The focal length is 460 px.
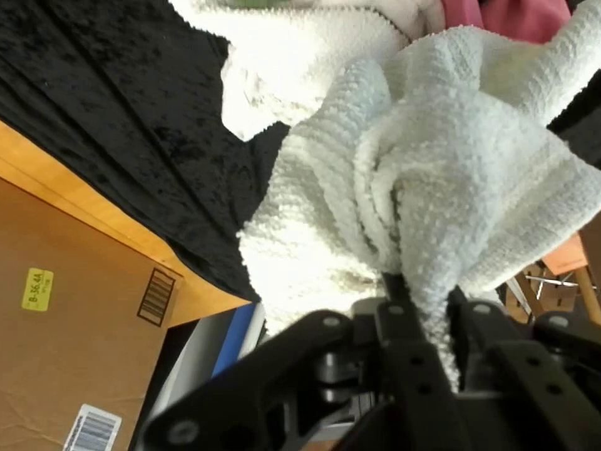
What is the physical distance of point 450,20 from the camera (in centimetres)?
28.8

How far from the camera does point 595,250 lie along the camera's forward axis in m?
0.831

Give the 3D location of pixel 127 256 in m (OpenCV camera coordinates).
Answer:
(-0.234, 0.042, 0.640)

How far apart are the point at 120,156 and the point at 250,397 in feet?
1.539

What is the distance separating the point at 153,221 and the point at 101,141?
0.122m

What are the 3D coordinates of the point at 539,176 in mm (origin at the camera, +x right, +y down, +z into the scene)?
(79, -16, 146)

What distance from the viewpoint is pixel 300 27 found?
0.278 meters

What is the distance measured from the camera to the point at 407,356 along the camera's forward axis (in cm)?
9.7

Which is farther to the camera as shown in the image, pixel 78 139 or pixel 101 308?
pixel 101 308

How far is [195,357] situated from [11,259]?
3.255 ft

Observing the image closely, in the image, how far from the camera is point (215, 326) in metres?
1.536

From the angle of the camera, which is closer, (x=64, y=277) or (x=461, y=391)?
(x=461, y=391)

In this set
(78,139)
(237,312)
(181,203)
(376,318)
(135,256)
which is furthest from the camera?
(237,312)

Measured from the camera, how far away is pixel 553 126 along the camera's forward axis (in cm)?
40.7

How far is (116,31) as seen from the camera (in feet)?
1.306

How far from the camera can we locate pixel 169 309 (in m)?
0.654

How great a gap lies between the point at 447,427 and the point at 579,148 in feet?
1.430
